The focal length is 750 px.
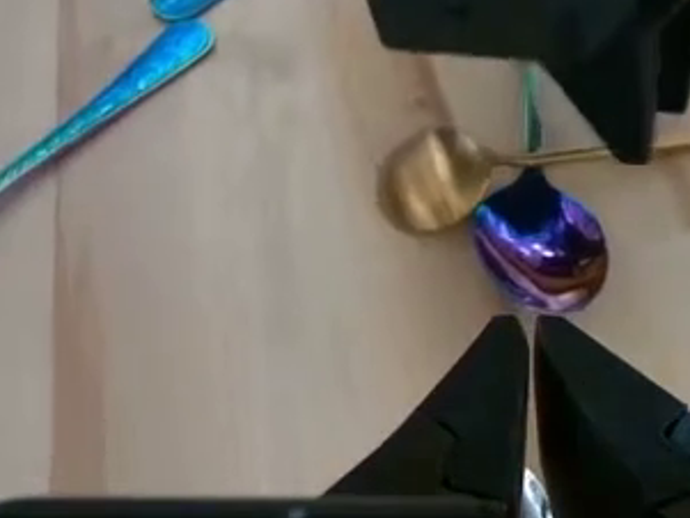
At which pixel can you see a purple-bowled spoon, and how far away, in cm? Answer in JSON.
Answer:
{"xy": [539, 248], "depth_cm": 22.2}

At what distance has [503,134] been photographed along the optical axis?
270mm

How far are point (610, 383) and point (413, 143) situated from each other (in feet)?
0.651

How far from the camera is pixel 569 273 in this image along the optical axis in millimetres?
219

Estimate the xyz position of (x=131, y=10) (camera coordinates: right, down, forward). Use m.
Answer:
(-0.082, -0.098, 0.304)

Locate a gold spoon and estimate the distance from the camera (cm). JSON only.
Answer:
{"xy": [429, 179], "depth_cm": 26.1}

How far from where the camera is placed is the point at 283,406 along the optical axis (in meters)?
0.223

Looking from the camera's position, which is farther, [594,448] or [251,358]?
[251,358]

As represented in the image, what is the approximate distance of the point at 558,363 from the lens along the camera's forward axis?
87mm

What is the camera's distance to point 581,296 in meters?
0.221

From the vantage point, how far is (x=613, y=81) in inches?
8.26

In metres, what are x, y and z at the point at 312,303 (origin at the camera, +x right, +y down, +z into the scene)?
(-0.009, 0.014, 0.239)

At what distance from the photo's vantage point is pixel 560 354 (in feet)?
0.291

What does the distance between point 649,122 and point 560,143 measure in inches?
2.01

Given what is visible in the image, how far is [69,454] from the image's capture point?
22.0cm

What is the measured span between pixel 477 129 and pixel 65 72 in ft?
0.501

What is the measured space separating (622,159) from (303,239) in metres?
0.109

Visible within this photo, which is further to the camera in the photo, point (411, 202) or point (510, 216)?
point (411, 202)

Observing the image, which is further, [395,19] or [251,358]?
[251,358]
